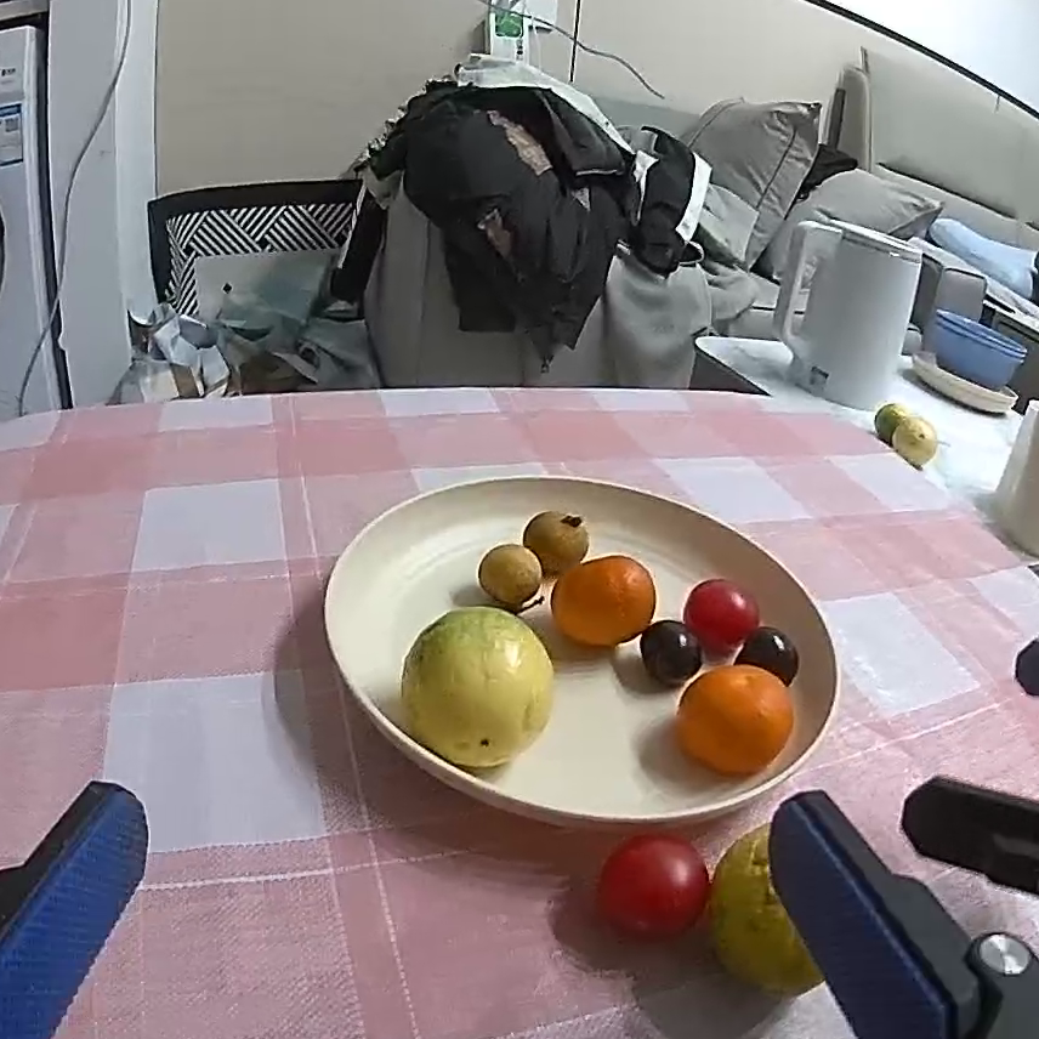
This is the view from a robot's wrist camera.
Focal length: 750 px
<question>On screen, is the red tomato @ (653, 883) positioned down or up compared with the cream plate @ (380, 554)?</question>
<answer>Down</answer>
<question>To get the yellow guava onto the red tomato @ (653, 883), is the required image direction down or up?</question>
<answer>Down</answer>
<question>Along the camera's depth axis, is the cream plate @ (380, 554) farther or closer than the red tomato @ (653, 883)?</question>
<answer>Farther</answer>
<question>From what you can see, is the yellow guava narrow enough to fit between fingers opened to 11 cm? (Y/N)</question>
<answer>Y</answer>
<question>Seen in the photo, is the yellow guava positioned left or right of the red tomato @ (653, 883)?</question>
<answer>Left</answer>
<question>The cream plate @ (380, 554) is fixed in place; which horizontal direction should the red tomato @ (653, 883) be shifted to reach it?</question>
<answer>Left</answer>
